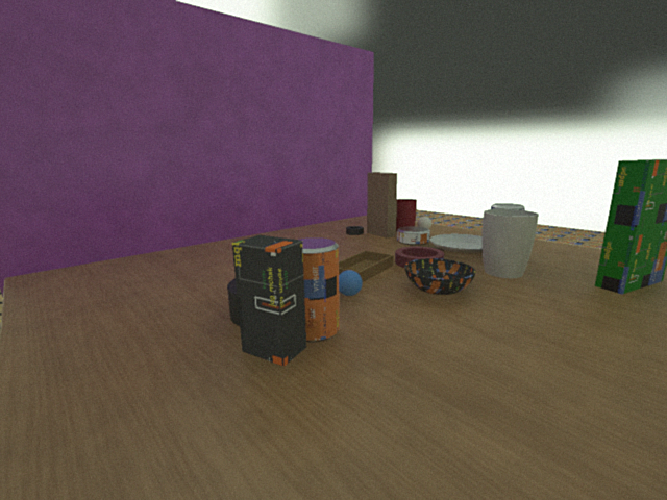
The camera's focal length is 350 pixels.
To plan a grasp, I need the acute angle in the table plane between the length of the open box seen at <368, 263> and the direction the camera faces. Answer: 36 deg.
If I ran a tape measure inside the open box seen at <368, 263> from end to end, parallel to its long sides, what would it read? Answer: 13.0 centimetres.
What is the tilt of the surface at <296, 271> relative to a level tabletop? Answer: 90 deg.
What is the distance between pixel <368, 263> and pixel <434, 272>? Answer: 14.8 centimetres.
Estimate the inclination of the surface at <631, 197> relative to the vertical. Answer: 0 deg.
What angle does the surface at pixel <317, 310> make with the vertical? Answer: 0 deg.
